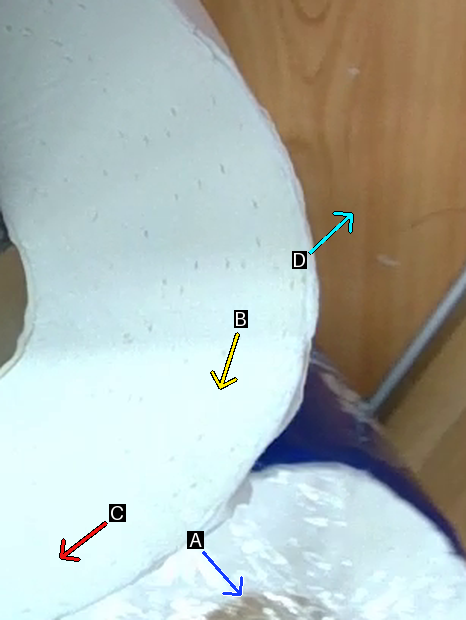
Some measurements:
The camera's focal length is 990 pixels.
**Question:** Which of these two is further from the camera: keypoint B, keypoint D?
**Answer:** I think keypoint D.

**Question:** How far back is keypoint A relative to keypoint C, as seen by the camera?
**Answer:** by 7.1 centimetres

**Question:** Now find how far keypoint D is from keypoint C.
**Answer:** ~19.1 centimetres

